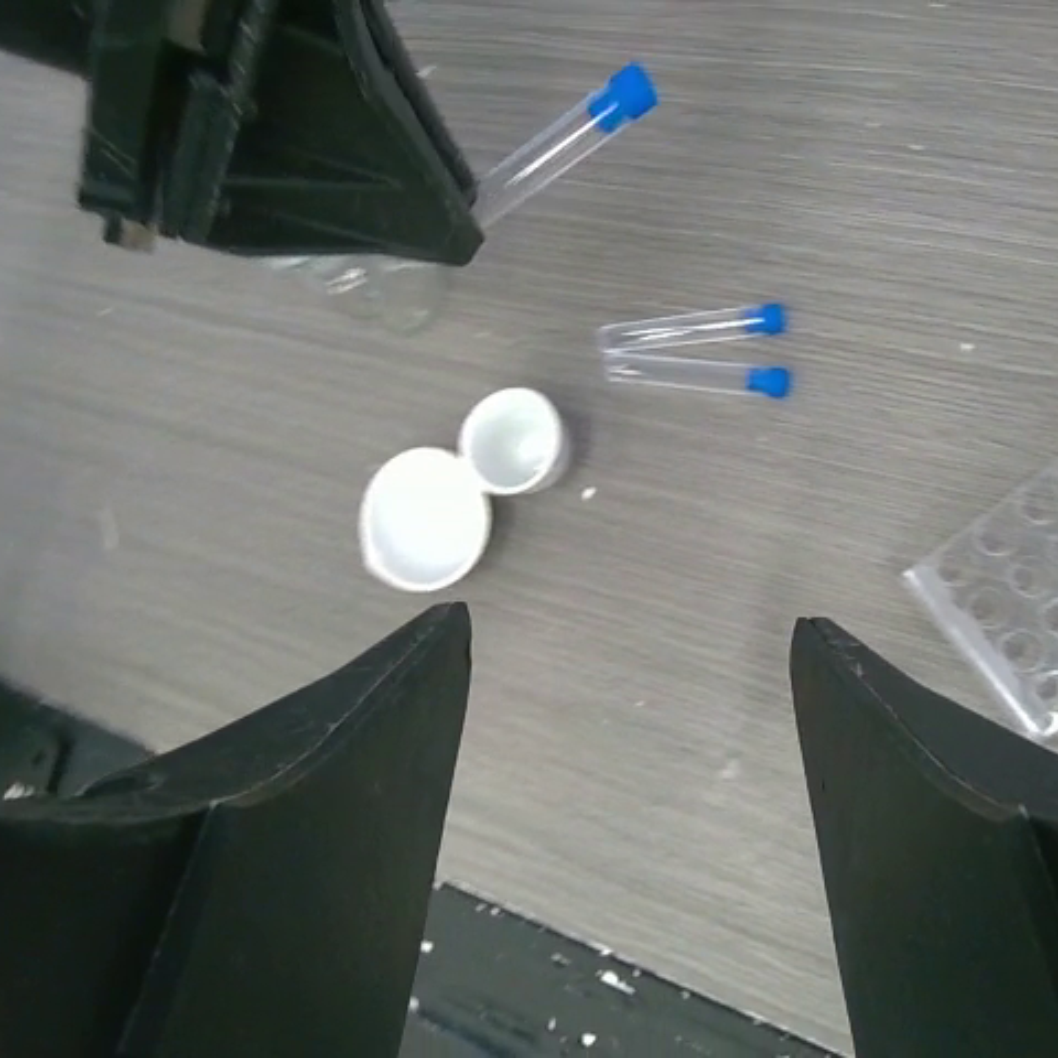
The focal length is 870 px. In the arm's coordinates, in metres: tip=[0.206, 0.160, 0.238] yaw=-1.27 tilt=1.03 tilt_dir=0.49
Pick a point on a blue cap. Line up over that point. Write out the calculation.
Blue cap: at (631, 93)
Going straight down, the gripper lands at: (795, 638)
Gap right in the picture ≈ -0.020 m
Gap up in the picture ≈ 0.144 m
Picture right, in the arm's axes = (cos(yaw), sin(yaw)) = (cos(-1.27), sin(-1.27)) = (0.296, -0.955)
Picture up, in the arm's axes = (-sin(yaw), cos(yaw)) = (0.955, 0.296)
Move = gap right × picture right + gap up × picture up = -0.020 × (0.296, -0.955) + 0.144 × (0.955, 0.296) = (0.132, 0.062) m
Target = tip + move = (0.206, 0.160) + (0.132, 0.062) = (0.338, 0.222) m
Distance to move = √(0.132² + 0.062²) = 0.146 m
Lined up already (within 0.02 m)? 0.146 ≥ 0.02, so no
